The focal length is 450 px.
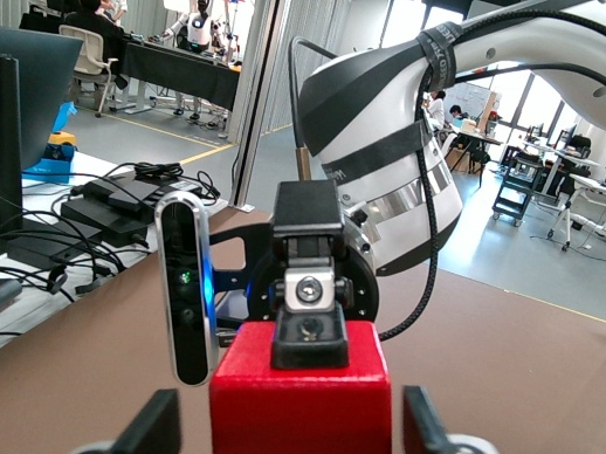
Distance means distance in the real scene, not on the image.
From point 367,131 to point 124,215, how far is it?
807mm

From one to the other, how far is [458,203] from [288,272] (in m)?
0.277

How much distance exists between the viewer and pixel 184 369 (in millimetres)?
284

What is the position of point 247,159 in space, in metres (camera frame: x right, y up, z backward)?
(-0.162, 0.197, -1.343)

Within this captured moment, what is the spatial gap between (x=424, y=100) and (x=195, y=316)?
0.874ft

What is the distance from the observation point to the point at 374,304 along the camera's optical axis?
0.294m

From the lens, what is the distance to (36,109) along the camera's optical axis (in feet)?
3.243

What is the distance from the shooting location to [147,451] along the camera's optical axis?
127mm

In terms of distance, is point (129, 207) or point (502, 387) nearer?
point (502, 387)

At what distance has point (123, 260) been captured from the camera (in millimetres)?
925

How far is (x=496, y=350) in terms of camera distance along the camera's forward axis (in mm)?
944

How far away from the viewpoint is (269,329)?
175 millimetres

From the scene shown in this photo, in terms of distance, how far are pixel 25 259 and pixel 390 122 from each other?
2.399 feet

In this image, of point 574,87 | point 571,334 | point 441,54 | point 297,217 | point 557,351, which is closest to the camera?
point 297,217

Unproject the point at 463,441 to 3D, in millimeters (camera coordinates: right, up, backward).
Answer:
(42, -57, -117)

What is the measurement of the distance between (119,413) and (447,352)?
610 millimetres

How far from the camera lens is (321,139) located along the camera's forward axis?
0.388 metres

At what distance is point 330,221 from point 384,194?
203 millimetres

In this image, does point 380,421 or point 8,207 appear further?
point 8,207

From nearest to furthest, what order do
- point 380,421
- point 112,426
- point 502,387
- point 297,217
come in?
point 380,421, point 297,217, point 112,426, point 502,387

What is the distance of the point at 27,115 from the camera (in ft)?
3.165

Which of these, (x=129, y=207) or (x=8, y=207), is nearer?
(x=8, y=207)

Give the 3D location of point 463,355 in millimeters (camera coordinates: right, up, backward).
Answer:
(325, -259, -897)
